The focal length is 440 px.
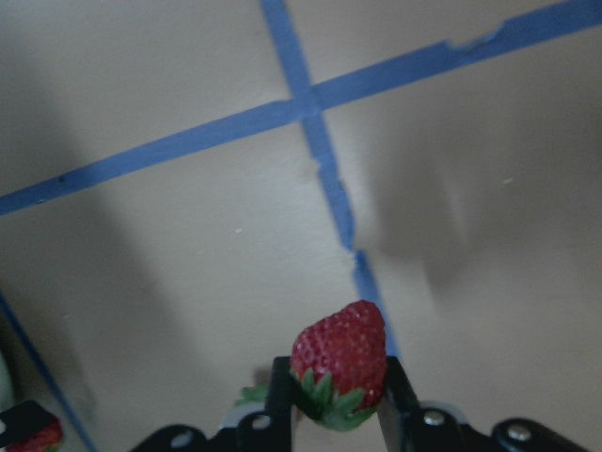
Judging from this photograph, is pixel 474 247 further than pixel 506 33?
Yes

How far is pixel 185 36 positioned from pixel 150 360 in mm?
181

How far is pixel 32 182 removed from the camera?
0.755 feet

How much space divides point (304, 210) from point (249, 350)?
0.088m

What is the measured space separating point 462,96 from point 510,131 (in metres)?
0.020

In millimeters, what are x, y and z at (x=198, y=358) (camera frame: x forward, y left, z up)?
(243, 58, -73)

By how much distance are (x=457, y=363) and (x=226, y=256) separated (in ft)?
0.379

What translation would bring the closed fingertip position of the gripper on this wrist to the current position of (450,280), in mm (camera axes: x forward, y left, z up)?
(18, -48, 36)

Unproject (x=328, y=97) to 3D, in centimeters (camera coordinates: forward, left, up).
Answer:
(16.5, -1.0, 4.9)

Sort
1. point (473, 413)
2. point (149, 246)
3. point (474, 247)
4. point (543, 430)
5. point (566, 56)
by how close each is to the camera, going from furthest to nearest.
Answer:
point (149, 246) → point (473, 413) → point (474, 247) → point (566, 56) → point (543, 430)

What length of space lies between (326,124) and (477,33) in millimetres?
60

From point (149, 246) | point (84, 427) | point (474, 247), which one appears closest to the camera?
point (474, 247)

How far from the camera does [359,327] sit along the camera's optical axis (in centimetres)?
14.2

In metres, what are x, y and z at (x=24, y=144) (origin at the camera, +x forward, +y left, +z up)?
(0.221, 0.141, 0.042)

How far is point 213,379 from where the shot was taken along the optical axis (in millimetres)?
246

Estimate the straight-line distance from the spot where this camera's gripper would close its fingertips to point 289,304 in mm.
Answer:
56

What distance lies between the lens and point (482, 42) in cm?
14.2

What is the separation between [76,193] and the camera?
8.78 inches

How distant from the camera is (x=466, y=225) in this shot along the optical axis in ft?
0.549

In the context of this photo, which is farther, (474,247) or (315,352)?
(474,247)

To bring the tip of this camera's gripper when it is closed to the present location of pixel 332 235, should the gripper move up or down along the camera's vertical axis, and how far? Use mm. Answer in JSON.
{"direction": "up", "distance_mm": 54}

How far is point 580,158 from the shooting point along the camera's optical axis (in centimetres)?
14.6

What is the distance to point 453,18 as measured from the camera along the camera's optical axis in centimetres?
14.2

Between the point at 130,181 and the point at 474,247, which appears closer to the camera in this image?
the point at 474,247

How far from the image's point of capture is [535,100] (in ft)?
0.472

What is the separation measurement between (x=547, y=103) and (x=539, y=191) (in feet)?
0.100

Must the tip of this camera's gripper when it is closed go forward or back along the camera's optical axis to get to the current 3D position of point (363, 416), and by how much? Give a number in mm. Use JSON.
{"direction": "back", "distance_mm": 28}
